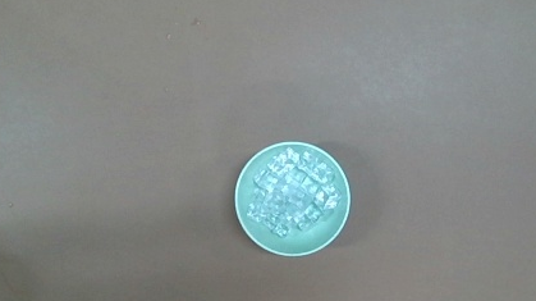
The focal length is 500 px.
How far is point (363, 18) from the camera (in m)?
0.59
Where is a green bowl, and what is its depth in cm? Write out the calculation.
Location: (301, 241)
Opposite edges: (234, 198), (349, 198)
Apparent size = 349 - 234 = 115 px
Actual size ~ 13.6 cm
Depth = focal length * actual size / apparent size = 500 * 13.6 / 115 = 59.1 cm
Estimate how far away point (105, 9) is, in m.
0.60
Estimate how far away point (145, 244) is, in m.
0.64
